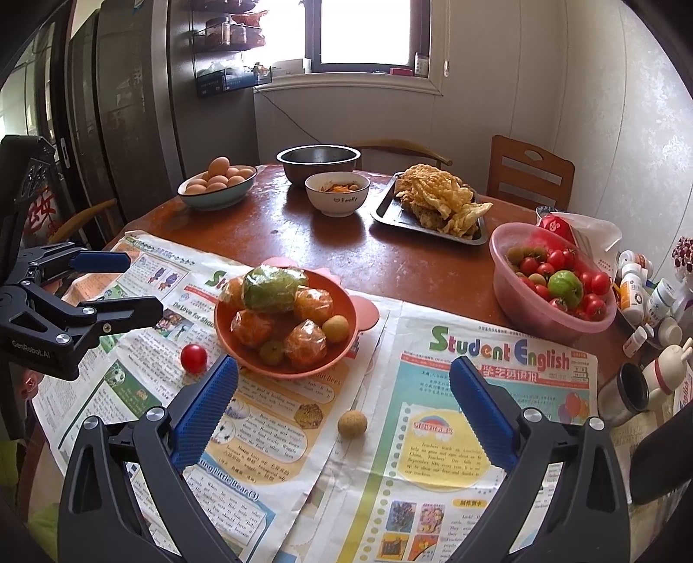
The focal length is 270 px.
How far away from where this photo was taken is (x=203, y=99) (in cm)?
73.4

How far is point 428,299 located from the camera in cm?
31.3

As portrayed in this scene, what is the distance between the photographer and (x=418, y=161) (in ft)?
3.687

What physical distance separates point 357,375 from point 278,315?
9.5cm

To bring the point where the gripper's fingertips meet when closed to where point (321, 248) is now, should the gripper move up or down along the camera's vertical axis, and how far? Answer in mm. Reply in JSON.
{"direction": "up", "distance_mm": 92}

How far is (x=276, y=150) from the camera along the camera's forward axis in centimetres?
122.0

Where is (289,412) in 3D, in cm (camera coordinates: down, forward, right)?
(10.9, 20.7, -4.6)

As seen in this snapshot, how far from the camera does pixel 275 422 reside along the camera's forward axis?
0.199 meters

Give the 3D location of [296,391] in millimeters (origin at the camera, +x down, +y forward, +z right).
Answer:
(94, 222, -42)

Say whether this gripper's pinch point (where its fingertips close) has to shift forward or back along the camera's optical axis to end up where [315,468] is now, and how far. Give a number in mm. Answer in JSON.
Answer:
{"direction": "forward", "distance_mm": 41}

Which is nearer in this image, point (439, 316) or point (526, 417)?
point (526, 417)

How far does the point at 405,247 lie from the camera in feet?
1.302

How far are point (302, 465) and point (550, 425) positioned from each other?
180mm

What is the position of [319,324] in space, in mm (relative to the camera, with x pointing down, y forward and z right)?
(37, 251, -23)

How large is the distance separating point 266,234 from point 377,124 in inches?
38.54

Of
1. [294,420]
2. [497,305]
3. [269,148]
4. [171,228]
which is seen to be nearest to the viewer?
[294,420]

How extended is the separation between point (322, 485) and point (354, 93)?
132.4 centimetres

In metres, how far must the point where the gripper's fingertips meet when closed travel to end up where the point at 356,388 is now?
0.113

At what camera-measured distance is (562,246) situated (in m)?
0.305

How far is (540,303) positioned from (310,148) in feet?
1.984

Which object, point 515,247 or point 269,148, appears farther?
point 269,148

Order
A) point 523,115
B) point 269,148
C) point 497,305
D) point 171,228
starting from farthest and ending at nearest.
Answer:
point 269,148 > point 523,115 > point 171,228 > point 497,305

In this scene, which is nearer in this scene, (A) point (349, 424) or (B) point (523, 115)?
(A) point (349, 424)

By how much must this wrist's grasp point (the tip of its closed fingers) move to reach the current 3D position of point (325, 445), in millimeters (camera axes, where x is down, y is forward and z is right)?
(92, 57, -15)

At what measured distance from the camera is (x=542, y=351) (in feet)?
0.755

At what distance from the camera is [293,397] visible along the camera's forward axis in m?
0.218

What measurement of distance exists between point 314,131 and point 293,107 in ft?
0.559
